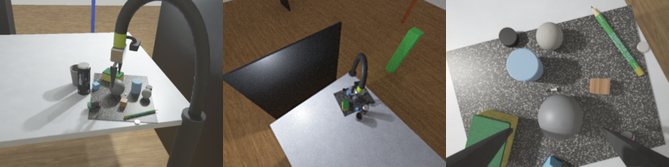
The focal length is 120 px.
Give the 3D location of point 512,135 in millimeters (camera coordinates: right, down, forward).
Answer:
(-76, 88, 206)

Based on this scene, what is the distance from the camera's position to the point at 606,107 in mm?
217

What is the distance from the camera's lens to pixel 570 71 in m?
0.216

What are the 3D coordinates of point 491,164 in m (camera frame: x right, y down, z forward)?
(-0.096, 0.118, 0.177)

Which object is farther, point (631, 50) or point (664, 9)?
point (664, 9)

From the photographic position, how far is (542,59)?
0.216 metres

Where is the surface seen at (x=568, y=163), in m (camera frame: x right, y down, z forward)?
(0.020, 0.144, 0.218)

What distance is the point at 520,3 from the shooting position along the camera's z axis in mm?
218

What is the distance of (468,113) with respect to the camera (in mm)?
217

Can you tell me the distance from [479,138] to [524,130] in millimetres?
68

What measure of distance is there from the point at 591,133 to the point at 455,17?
322mm

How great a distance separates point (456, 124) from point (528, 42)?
0.197 m

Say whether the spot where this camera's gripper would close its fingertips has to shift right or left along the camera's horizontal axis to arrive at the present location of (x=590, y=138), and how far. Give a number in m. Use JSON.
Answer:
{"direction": "right", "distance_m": 0.059}

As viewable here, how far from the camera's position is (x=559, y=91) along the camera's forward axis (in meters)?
0.217

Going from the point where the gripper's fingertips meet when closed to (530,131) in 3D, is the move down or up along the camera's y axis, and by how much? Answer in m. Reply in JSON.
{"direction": "down", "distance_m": 0.028}

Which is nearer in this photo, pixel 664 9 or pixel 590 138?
pixel 590 138

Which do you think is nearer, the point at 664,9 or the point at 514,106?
the point at 514,106

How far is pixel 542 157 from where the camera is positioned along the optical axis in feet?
0.714

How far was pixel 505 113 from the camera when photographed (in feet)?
0.711

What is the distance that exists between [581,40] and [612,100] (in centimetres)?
12.0

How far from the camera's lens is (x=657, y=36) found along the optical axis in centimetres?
95.3

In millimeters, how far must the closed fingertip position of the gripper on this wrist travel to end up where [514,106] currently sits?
101

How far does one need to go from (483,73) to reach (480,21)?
3.69 inches

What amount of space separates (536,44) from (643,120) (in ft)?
0.774

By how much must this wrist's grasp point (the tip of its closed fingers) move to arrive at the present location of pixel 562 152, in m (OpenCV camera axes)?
(0.010, 0.066, 0.065)
